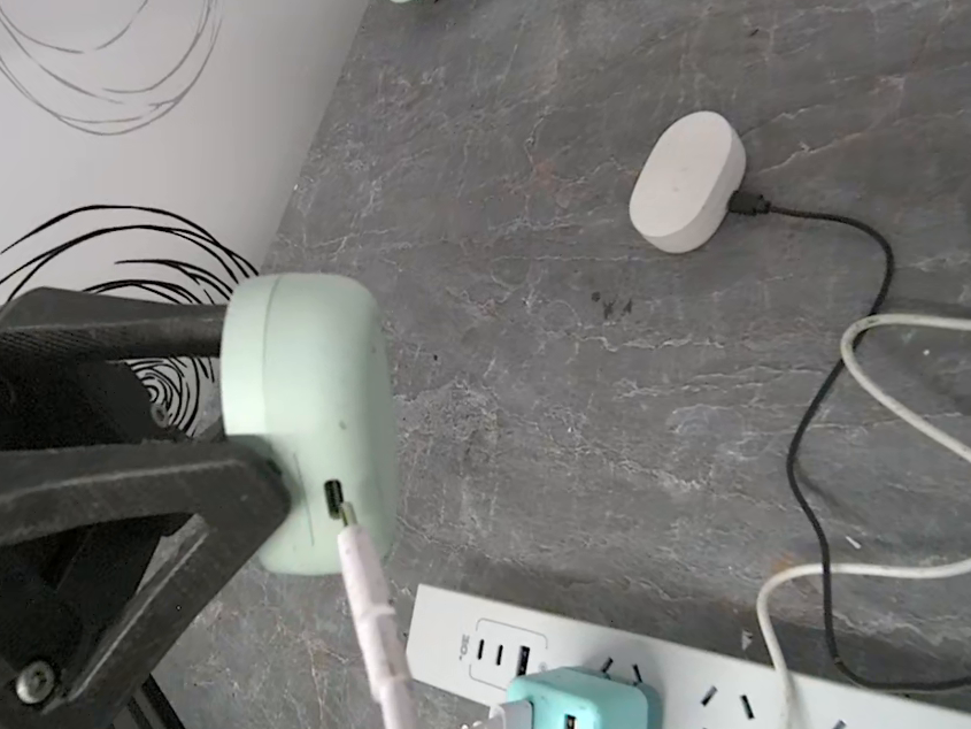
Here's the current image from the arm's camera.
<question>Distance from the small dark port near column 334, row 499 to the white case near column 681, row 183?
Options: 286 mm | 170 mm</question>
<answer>286 mm</answer>
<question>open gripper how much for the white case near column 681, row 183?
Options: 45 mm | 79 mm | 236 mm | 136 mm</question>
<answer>45 mm</answer>
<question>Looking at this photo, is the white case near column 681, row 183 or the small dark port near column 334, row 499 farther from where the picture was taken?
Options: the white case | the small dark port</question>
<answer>the white case</answer>
